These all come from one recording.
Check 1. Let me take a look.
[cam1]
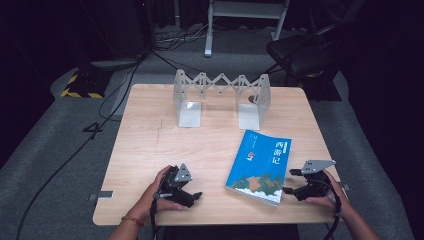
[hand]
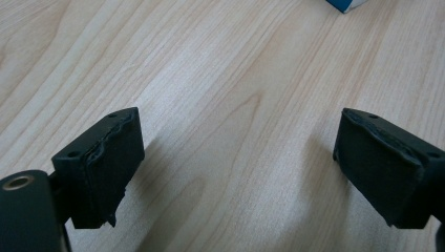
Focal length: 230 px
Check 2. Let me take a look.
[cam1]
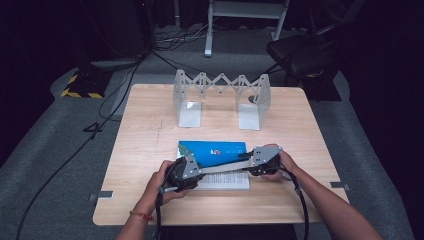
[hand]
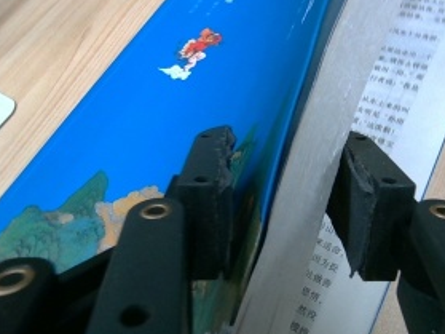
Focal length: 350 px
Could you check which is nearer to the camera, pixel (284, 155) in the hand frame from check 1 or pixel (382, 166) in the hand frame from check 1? pixel (382, 166) in the hand frame from check 1
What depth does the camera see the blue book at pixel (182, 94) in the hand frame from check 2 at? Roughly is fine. 200 millimetres
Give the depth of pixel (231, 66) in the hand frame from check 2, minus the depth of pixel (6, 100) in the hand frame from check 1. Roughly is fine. 85 millimetres
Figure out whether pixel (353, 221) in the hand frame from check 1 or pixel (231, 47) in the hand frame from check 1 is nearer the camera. pixel (353, 221) in the hand frame from check 1
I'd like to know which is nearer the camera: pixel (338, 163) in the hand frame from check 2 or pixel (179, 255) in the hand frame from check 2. pixel (179, 255) in the hand frame from check 2
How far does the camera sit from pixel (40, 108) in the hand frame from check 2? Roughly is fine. 242 millimetres
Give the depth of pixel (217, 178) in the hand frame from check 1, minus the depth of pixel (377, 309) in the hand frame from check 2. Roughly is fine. -33 millimetres
